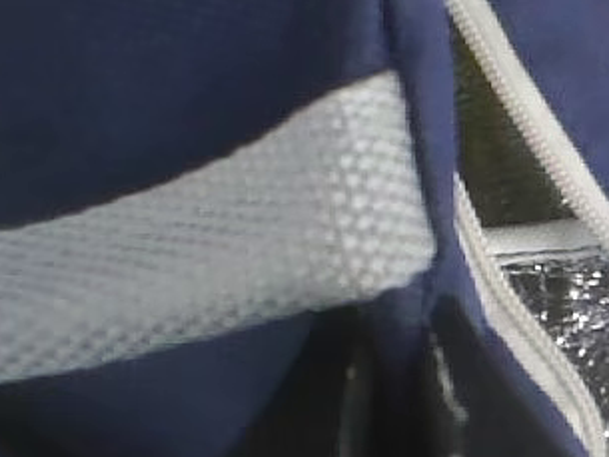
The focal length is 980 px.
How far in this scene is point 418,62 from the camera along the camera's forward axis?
0.100 metres

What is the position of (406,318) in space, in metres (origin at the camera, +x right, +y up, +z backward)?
(0.011, -0.009, -0.105)

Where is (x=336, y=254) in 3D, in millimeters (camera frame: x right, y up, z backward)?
(3, -3, -98)

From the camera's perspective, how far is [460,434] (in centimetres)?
8.7

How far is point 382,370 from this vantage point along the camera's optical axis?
0.340 ft

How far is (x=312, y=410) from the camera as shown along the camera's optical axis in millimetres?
92

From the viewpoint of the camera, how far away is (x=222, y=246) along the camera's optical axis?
102mm

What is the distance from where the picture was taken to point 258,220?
0.101 metres

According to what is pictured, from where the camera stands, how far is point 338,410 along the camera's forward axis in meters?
0.091

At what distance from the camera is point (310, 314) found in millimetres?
107

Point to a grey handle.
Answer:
[96,262]
